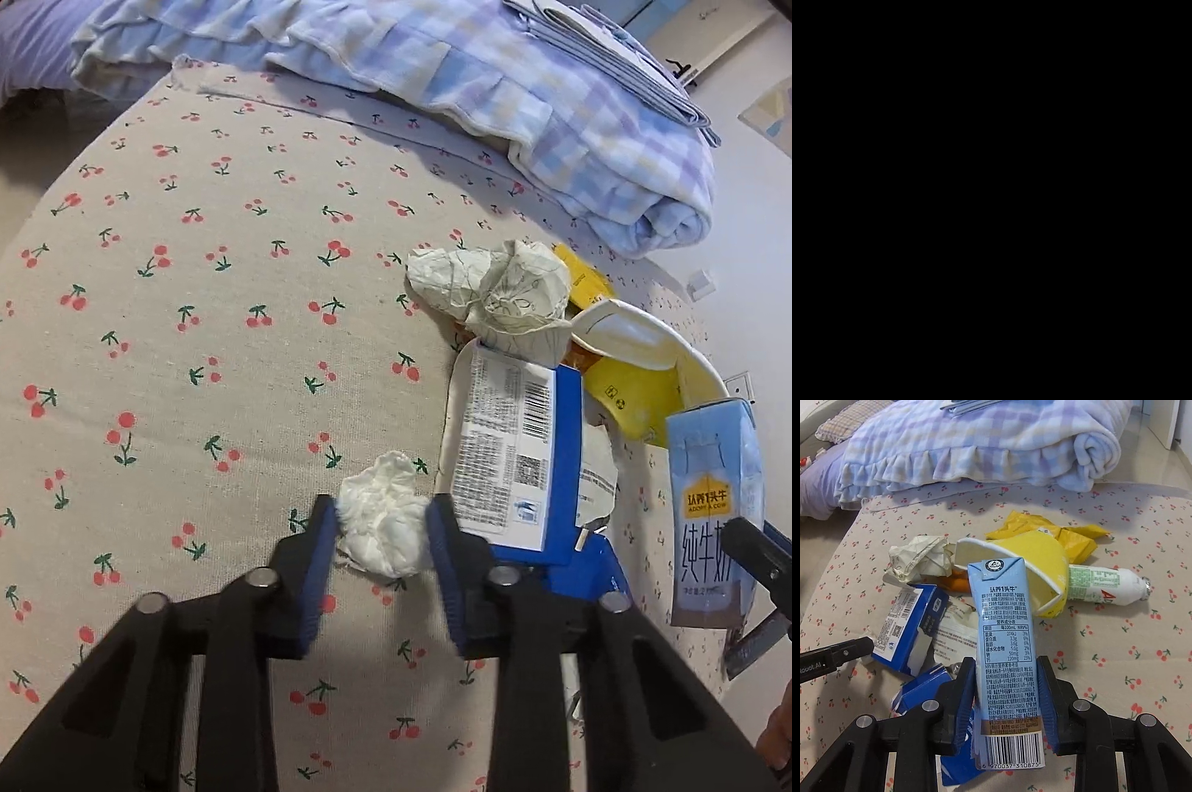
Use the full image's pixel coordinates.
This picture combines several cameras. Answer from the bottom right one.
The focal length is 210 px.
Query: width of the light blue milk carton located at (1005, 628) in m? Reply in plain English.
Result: Edge to edge, the light blue milk carton located at (1005, 628) spans 0.031 metres.
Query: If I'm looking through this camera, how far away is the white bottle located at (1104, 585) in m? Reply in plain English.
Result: The camera is separated from the white bottle located at (1104, 585) by 0.164 metres.
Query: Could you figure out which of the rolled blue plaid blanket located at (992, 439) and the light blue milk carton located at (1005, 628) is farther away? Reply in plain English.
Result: Between the rolled blue plaid blanket located at (992, 439) and the light blue milk carton located at (1005, 628), the greater distance from the camera belongs to the rolled blue plaid blanket.
